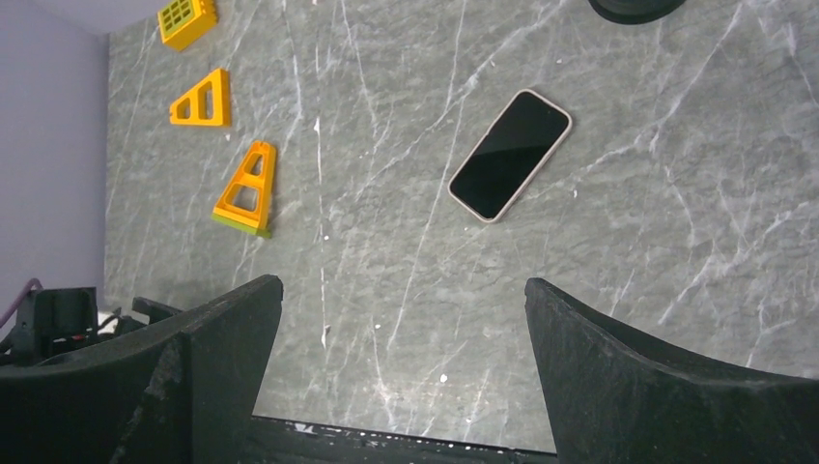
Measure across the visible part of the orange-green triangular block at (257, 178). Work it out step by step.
Physical span ≈ 13.2 cm
Opposite edges: (239, 228), (271, 145)
Span in pixels = √((271 - 239)² + (228 - 145)²) = 89 px
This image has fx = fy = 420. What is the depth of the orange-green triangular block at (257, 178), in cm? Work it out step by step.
Depth = focal length × physical span / span in pixels = 420 × 13.2 / 89 = 62.3 cm
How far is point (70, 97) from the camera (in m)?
0.80
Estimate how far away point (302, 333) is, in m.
0.59
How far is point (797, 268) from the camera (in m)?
0.38
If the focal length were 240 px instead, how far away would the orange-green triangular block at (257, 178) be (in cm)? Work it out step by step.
Depth = focal length × physical span / span in pixels = 240 × 13.2 / 89 = 35.6 cm
